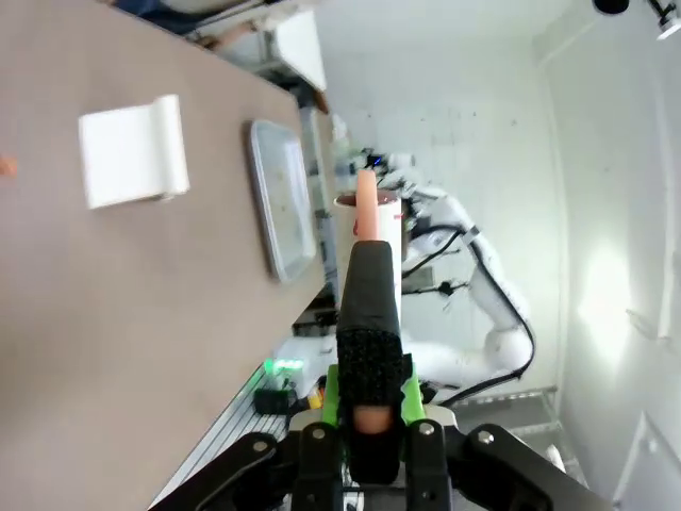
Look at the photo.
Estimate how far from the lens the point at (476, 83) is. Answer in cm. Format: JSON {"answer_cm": 338}
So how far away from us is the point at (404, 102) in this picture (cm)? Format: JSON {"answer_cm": 358}
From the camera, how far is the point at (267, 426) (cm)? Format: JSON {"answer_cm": 98}
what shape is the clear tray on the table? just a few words rectangular with rounded corners
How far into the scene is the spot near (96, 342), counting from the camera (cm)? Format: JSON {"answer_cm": 34}
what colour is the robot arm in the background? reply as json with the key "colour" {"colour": "white"}
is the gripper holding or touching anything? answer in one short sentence it seems to be holding a white cylindrical thing with an orange-pink strip.
